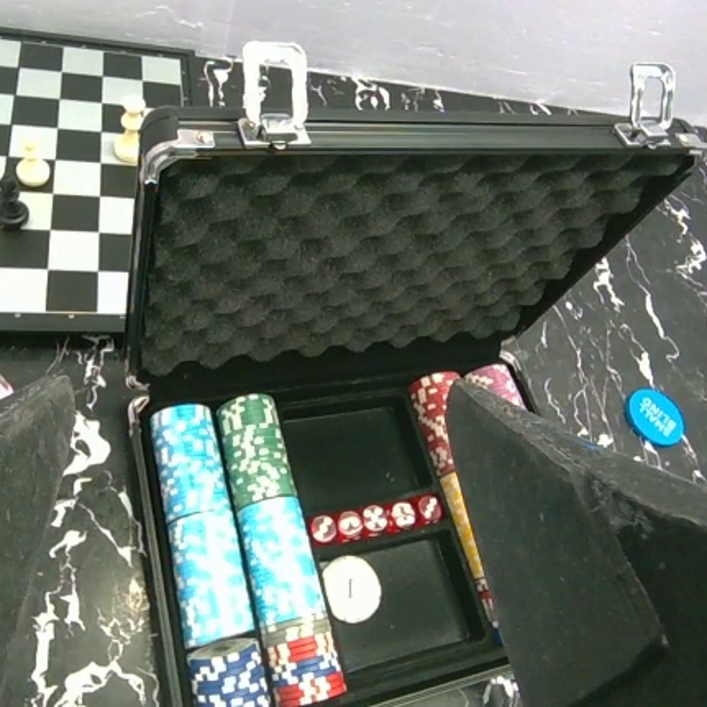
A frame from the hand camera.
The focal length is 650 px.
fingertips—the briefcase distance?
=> Approx. 22.5 cm
